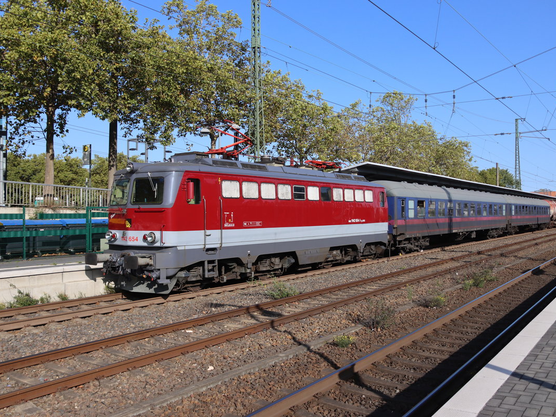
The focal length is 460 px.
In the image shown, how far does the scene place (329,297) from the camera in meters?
11.5

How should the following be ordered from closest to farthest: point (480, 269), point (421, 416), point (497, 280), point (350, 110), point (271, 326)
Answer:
point (421, 416) → point (271, 326) → point (497, 280) → point (480, 269) → point (350, 110)

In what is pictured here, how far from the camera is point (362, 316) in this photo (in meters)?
9.45

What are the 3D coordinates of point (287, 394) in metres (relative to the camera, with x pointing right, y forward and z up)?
(0.12, 5.62, -2.29)

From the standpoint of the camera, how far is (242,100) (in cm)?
2645

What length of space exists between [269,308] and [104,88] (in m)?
15.2

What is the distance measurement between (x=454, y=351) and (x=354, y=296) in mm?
3873

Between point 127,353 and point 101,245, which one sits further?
point 101,245

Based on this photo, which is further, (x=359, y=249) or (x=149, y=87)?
(x=149, y=87)

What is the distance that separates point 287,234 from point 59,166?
217 ft

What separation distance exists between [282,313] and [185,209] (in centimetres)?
337

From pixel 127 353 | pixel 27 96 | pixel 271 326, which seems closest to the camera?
pixel 127 353

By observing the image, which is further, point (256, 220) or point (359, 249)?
point (359, 249)

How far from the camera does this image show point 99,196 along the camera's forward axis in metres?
20.4

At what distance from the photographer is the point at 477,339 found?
26.6ft

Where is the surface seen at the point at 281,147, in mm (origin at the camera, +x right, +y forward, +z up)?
(226, 33441, 4498)

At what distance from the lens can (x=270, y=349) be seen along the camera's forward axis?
7433 millimetres

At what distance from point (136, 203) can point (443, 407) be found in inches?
338

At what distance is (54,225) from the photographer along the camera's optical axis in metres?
16.2

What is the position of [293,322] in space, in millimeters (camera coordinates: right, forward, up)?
(300, 9081, -2270)

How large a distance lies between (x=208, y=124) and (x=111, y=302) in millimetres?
16040

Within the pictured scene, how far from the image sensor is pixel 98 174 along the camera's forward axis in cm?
7394

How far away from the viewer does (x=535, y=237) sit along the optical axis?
33227mm
